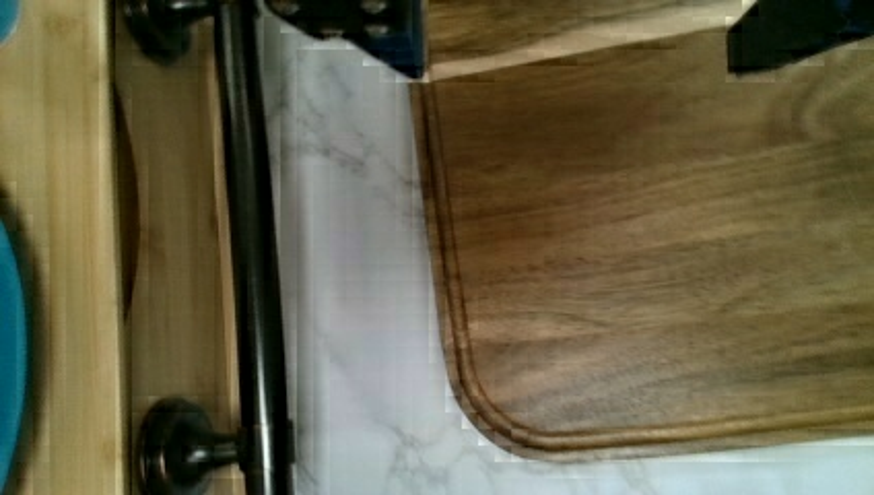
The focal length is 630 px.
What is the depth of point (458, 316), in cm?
35.6
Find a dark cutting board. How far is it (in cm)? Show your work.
Pixel: (650, 184)
Edge pixels: (640, 46), (678, 450)
Apparent size = sqrt((678 - 640)^2 + (450 - 46)^2) = 406 px
Real size: about 22.2 cm
Distance = focal length * real size / apparent size = 630 * 22.2 / 406 = 34.4 cm
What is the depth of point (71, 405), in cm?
25.4
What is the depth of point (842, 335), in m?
0.324
